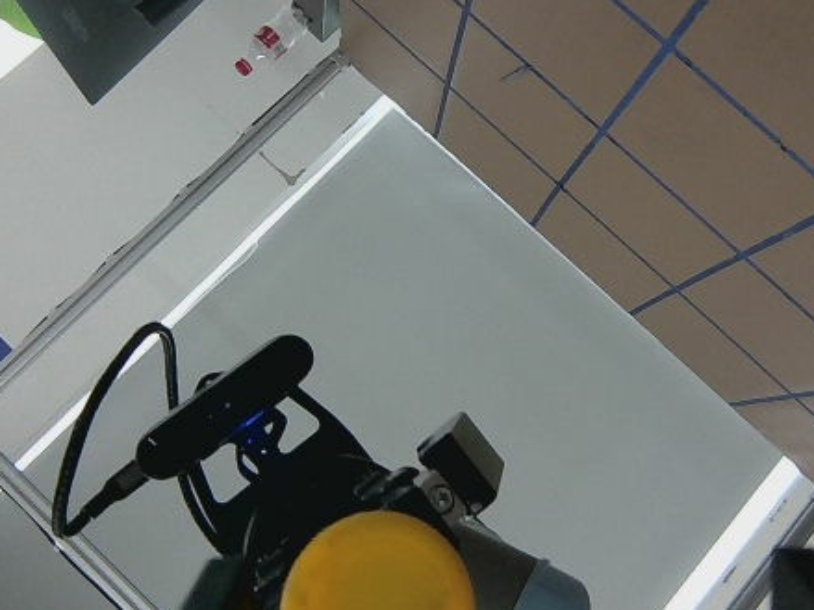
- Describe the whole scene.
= A robot arm part with a rounded yellow end and a black camera-like device on a cable reaches over a plain grey surface with white edges. A clear bottle with a red label lies on a pale surface beyond a metal rail at the upper left. At the upper right is a brown floor crossed by blue lines.
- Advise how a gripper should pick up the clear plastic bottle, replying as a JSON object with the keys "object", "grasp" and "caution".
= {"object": "clear plastic bottle", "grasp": "close the jaws gently across the sides of the body", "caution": "use light force, since thin plastic can crumple, and avoid hitting the metal part next to it"}
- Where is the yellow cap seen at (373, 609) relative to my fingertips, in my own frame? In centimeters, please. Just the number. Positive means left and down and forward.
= (2.8, 2.1, 3.0)
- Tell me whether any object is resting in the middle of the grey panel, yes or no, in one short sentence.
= No, the middle of the grey panel is empty.
